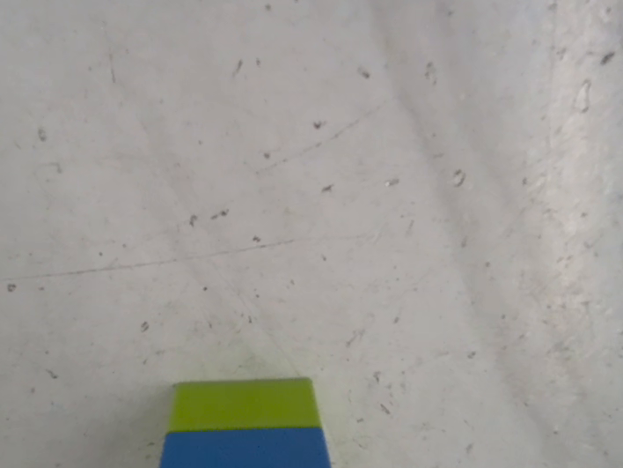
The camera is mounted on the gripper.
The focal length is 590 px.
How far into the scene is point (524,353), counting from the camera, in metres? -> 0.136
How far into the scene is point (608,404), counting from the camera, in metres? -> 0.142
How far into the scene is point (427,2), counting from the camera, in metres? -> 0.115
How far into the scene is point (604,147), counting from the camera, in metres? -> 0.127
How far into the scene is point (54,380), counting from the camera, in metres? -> 0.121
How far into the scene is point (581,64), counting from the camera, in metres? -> 0.122
